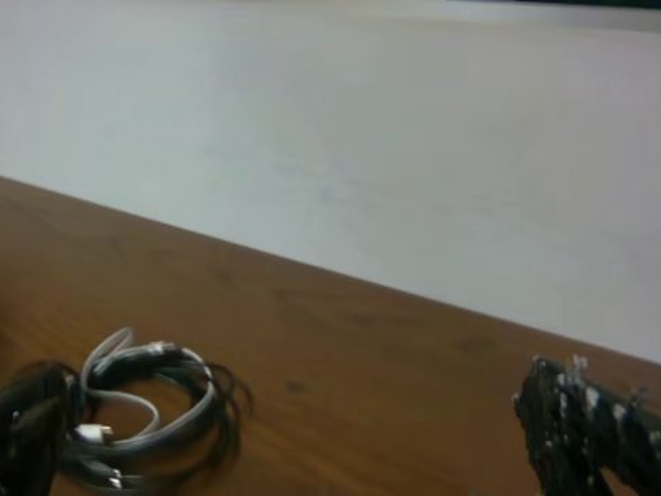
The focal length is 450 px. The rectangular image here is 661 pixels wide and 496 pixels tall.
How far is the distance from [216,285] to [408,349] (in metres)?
0.257

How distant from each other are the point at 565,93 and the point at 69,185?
0.806m

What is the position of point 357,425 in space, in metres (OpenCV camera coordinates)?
(0.023, 0.157, 0.401)

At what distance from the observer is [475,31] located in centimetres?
51.8

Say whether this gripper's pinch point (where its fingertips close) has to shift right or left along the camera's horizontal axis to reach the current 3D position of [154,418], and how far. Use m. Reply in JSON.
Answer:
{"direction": "left", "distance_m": 0.141}

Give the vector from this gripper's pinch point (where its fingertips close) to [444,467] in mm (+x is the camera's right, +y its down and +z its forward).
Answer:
(101, 145, 280)

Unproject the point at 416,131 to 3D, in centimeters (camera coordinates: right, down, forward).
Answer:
(10.6, -14.6, 57.3)

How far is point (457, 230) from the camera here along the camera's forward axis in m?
0.600

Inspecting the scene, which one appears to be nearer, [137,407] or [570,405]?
[570,405]

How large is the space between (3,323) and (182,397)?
0.232 m

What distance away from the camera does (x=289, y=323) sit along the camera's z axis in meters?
0.531

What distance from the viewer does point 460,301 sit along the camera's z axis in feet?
2.070

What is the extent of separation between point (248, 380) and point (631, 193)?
0.463 meters

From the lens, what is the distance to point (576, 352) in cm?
56.5

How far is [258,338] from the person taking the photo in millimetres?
496

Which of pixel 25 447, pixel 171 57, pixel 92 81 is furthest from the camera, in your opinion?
pixel 92 81

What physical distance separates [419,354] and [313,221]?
0.817 ft

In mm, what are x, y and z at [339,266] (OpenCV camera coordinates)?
(11, 28, 671)

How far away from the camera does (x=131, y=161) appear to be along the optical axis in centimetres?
73.1

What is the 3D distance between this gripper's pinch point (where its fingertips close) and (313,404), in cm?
34.0

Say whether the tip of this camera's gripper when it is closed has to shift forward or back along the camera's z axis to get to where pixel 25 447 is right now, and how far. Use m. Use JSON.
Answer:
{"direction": "back", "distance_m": 0.021}

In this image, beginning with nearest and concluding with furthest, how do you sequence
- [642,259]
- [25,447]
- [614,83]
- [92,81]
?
1. [25,447]
2. [614,83]
3. [642,259]
4. [92,81]

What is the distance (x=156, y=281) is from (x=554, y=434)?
1.825 ft

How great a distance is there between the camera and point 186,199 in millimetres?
717

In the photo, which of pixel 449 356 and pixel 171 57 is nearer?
pixel 449 356

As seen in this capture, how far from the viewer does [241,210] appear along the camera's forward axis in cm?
68.7
